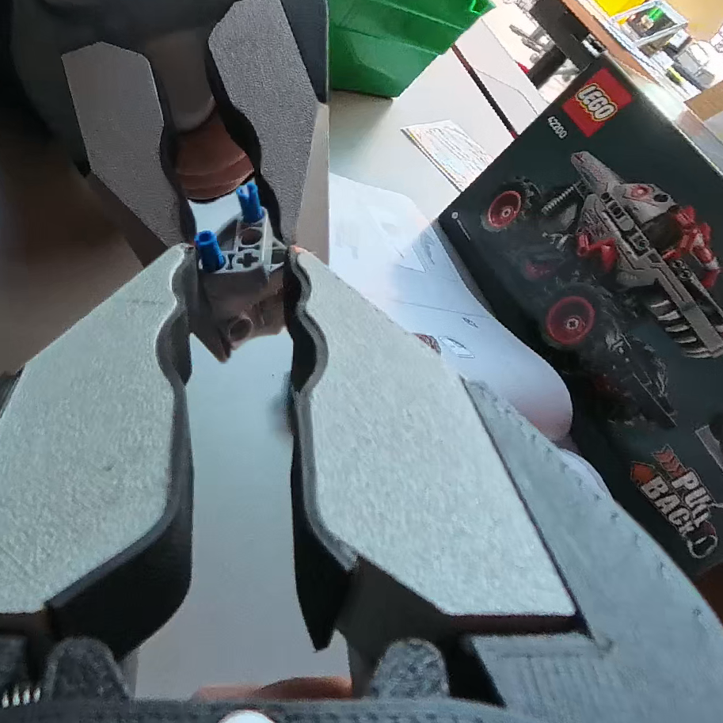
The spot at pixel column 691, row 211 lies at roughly 35.7 centimeters from the camera.
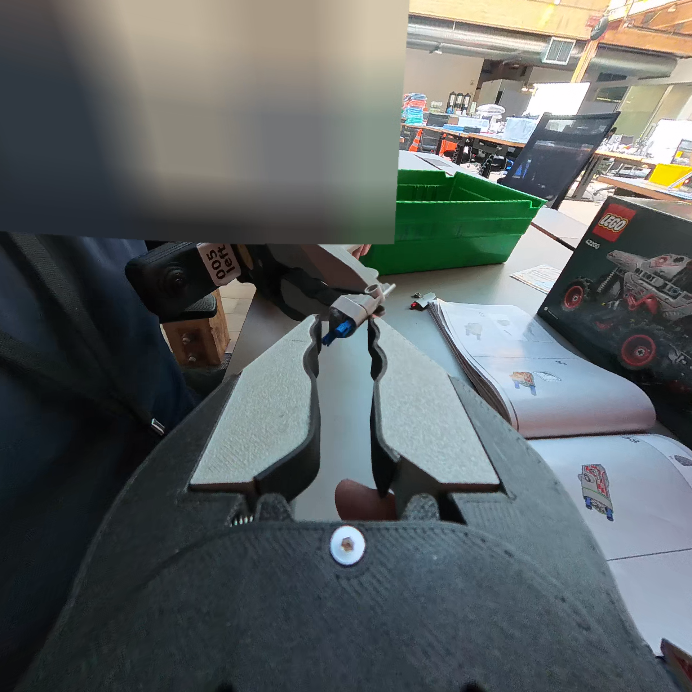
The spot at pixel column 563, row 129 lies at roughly 137.9 centimeters from the camera.
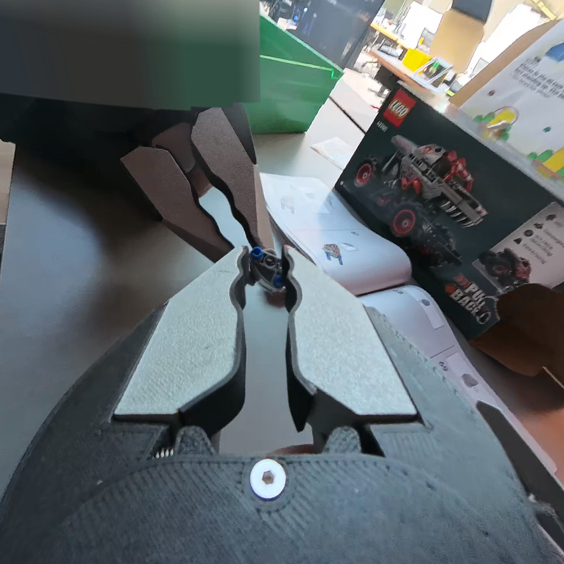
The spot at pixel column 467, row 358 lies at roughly 30.0 centimeters from the camera.
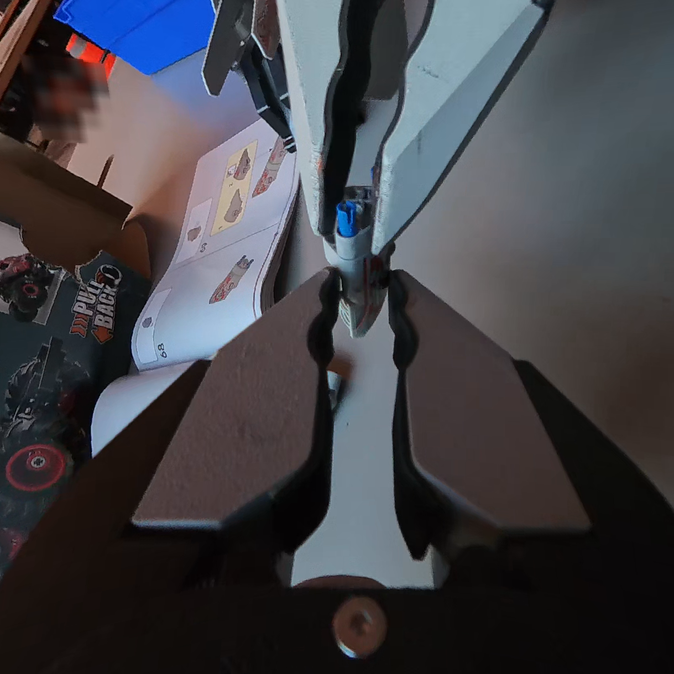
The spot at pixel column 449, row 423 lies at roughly 8.0 centimeters from the camera.
